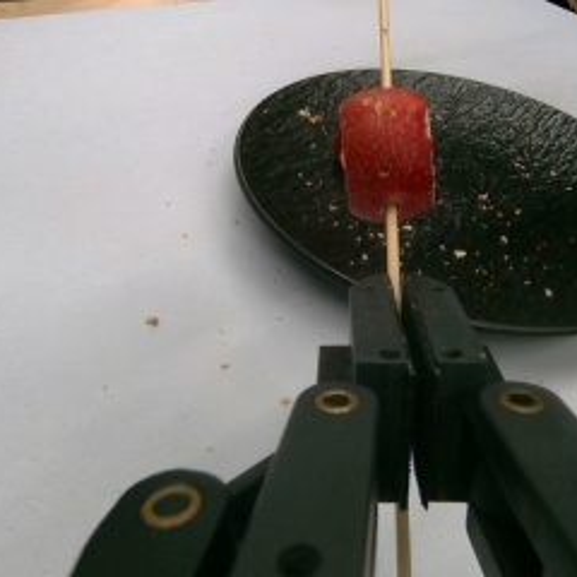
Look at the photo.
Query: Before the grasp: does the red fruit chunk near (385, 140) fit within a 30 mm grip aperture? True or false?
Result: True.
